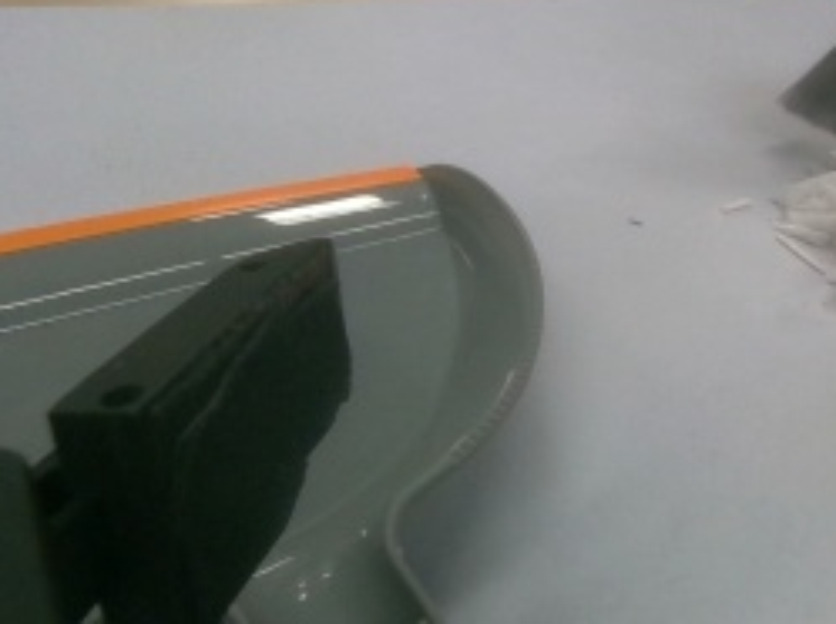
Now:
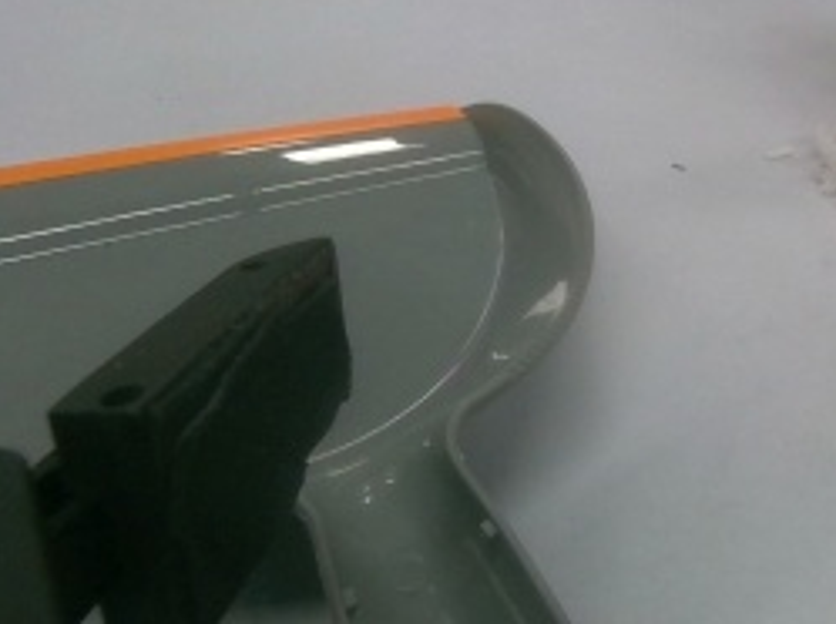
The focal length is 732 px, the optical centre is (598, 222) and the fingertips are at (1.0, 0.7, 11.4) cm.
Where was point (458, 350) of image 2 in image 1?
[409, 425]
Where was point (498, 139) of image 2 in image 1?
[453, 200]
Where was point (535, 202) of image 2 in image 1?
[488, 264]
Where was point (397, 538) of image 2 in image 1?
out of view
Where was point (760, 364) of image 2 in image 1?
[716, 426]
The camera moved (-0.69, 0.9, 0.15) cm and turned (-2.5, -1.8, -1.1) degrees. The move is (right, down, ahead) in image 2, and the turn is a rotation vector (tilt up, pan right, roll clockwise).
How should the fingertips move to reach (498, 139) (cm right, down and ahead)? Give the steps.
Match in image 1: (453, 200)
Lens distortion: small
Without the rotation = (453, 200) rotated by (2.5, 1.8, 1.1) degrees = (477, 166)
Parallax in y = 166 - 139 = 27 px
Pixels from centre = 166 - 222 = -56 px
Depth = (focal length * move down - pixels from centre * move ahead) / parallax = (732 * 0.9 - (-56) * 0.15) / 27 = (658.8 - (-8.4)) / 27 = 667.2 / 27 = 24.7 cm
Right of the camera = (x - centre x) * depth / focal length = (498 - 598) * 24.7 / 732 = -3.4 cm
Down from the camera = (y - centre y) * depth / focal length = (139 - 222) * 24.7 / 732 = -2.8 cm
Offset = (right, down, depth) - fingertips = (-3.4, -2.8, 24.7) - (1.0, 0.7, 11.4) = (-4.4, -3.5, 13.3) cm
Between the fingers? no
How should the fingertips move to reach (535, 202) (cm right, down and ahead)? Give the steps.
Match in image 1: (488, 264)
Lens distortion: small
Without the rotation = (488, 264) rotated by (2.5, 1.8, 1.1) degrees = (511, 230)
Parallax in y = 230 - 202 = 28 px
Pixels from centre = 230 - 222 = 8 px
Depth = (focal length * move down - pixels from centre * move ahead) / parallax = (732 * 0.9 - 8 * 0.15) / 28 = (658.8 - 1.2) / 28 = 657.6 / 28 = 23.5 cm
Right of the camera = (x - centre x) * depth / focal length = (535 - 598) * 23.5 / 732 = -2.0 cm
Down from the camera = (y - centre y) * depth / focal length = (202 - 222) * 23.5 / 732 = -0.6 cm
Offset = (right, down, depth) - fingertips = (-2.0, -0.6, 23.5) - (1.0, 0.7, 11.4) = (-3.0, -1.3, 12.1) cm
Between the fingers? no
